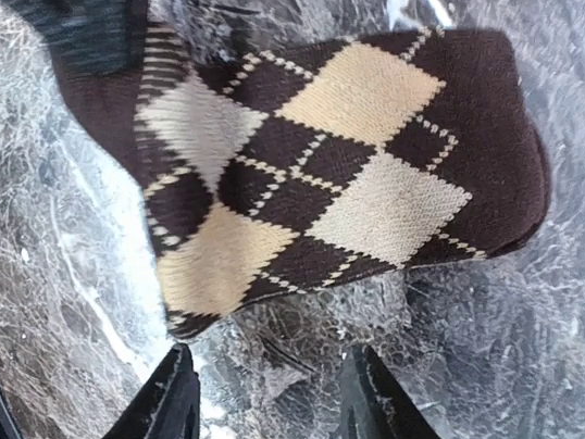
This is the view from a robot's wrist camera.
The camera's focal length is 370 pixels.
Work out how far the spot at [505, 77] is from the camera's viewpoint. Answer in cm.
11.0
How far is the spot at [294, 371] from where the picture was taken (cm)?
12.4
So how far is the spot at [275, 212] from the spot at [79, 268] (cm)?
7.4
